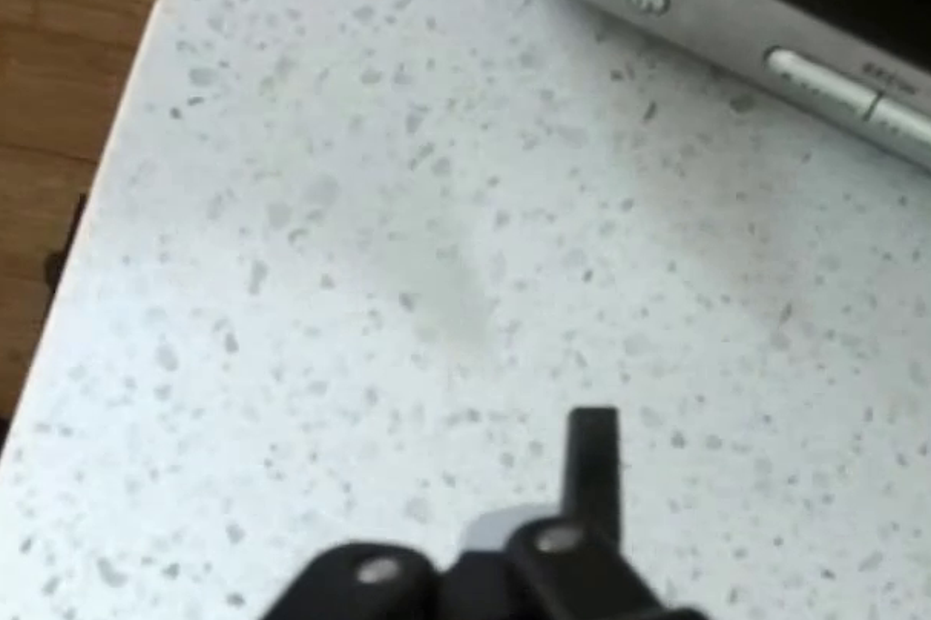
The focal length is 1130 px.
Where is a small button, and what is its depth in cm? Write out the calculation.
Position in the image: (824, 83)
Edge pixels: (766, 55), (869, 106)
Apparent span = √((869 − 766)² + (106 − 55)²) = 115 px
Actual span ≈ 2.0 cm
Distance = focal length × actual span / apparent span = 1130 × 2.0 / 115 = 19.7 cm
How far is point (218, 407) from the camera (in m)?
0.193
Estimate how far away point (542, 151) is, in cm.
21.3
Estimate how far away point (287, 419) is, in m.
0.194
